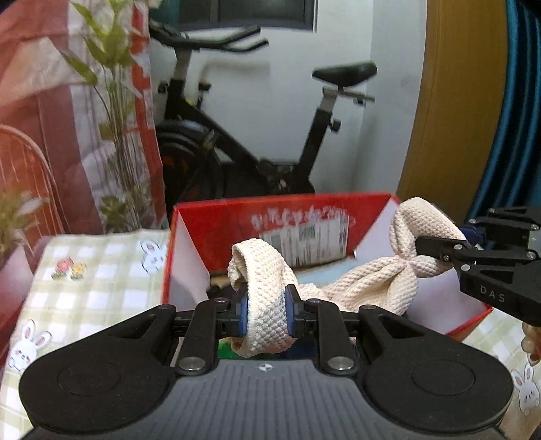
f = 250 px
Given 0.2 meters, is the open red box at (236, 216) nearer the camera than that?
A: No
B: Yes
A
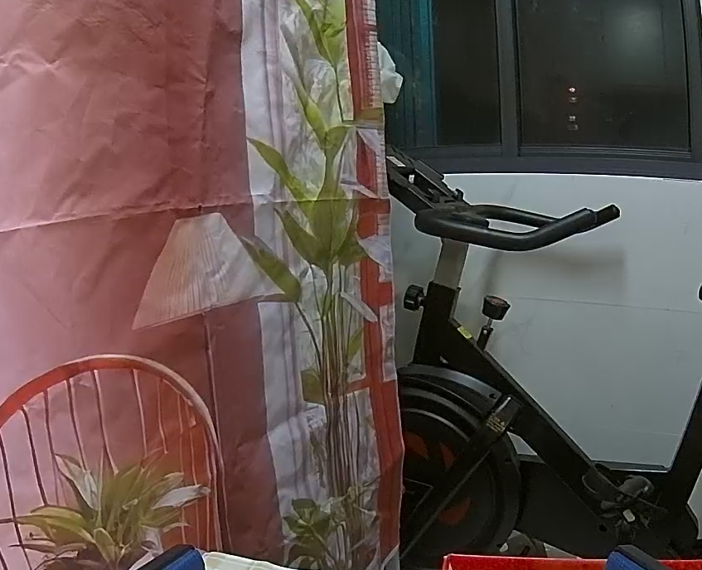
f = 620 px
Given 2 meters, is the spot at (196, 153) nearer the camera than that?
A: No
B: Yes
B
